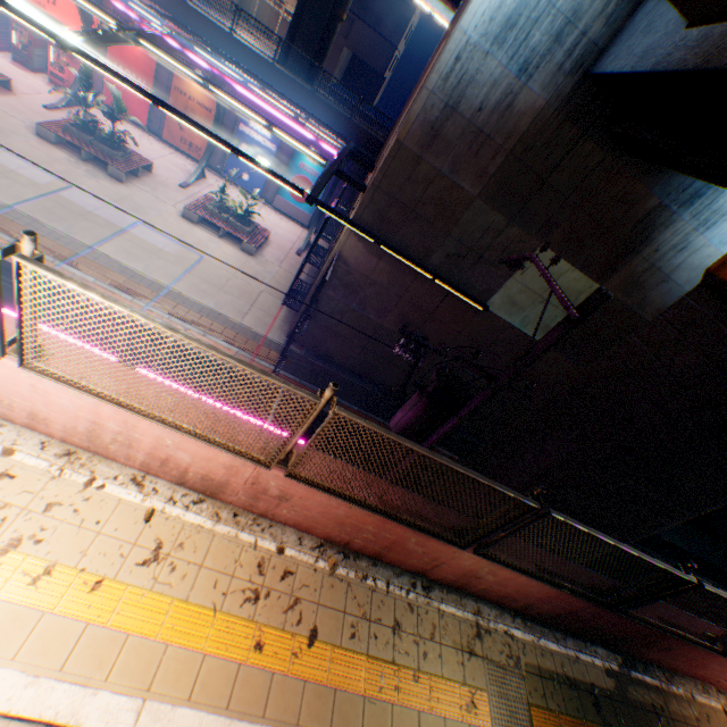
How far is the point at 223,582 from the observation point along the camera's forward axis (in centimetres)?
382

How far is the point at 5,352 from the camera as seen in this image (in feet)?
10.2

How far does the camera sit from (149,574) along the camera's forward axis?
3551 millimetres

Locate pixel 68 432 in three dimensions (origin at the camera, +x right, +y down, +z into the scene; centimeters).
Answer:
(-306, 71, 377)

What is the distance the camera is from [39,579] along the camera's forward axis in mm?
3139

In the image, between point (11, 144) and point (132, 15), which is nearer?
point (11, 144)

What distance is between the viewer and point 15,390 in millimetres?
3439

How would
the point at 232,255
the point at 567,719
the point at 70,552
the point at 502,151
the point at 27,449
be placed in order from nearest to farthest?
the point at 70,552 → the point at 27,449 → the point at 567,719 → the point at 502,151 → the point at 232,255

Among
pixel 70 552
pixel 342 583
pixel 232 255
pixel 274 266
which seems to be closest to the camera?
pixel 70 552

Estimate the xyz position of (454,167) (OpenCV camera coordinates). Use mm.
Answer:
(2960, -6342, 11766)

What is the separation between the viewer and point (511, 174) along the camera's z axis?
38.5ft

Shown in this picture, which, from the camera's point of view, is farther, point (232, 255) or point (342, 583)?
point (232, 255)

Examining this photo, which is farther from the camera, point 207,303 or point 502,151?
point 207,303

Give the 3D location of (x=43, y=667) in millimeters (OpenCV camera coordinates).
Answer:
(-2496, 2372, 2838)

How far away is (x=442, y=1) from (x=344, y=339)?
1798 cm

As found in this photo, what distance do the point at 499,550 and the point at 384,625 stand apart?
172 cm

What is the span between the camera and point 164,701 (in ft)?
9.99

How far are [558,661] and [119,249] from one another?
18319 millimetres

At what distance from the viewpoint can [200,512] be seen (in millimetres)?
4145

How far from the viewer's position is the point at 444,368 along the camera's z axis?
7.05 meters

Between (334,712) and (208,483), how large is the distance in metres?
2.60

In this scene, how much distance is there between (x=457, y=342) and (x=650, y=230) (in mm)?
7578

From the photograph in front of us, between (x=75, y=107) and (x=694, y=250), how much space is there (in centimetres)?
3043
